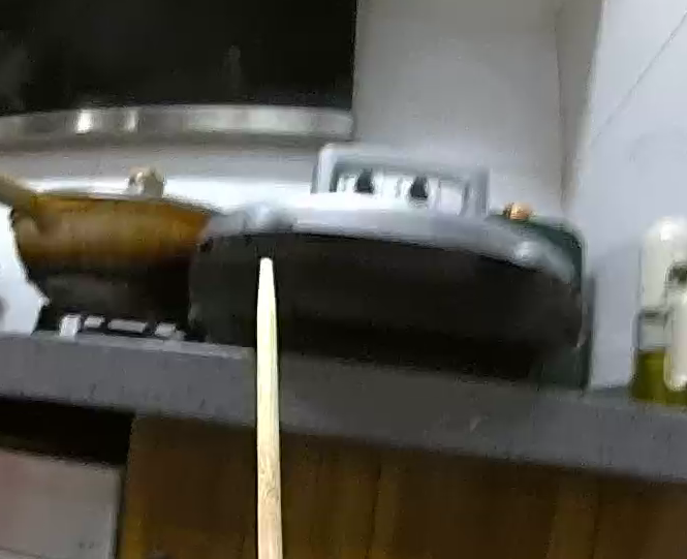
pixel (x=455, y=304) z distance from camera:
0.368m
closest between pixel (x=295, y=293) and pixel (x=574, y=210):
pixel (x=295, y=293)
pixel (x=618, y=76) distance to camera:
0.766m
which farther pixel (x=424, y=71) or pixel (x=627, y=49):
pixel (x=424, y=71)
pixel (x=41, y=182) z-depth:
1.078m
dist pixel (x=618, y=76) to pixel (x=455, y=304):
0.580m
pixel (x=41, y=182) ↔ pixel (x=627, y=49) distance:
0.977m
